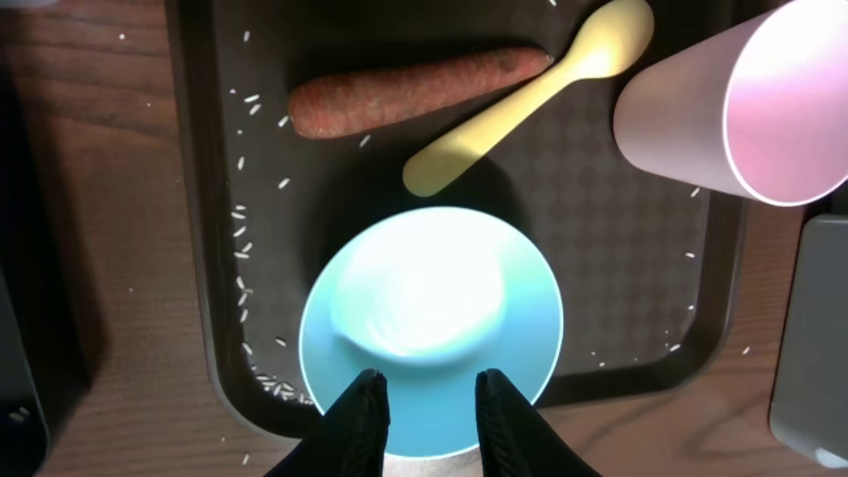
Measured along the approach axis, the fingertips are short of the light blue cup by 11.9 cm.
The side-to-side move that centers the gripper on the light blue cup is 0.4 cm right.
